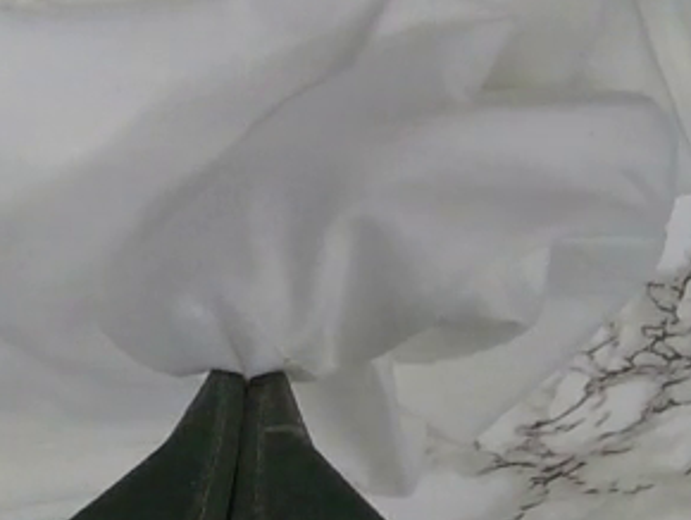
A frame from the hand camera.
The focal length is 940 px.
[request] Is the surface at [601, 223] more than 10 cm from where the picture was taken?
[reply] yes
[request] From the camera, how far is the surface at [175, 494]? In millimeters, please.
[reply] 91 mm
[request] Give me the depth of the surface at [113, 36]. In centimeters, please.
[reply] 19.7 cm
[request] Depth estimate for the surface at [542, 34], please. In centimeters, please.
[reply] 21.4 cm
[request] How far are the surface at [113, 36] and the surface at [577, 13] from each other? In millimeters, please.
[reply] 104 mm
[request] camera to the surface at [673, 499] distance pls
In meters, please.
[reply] 0.264 m
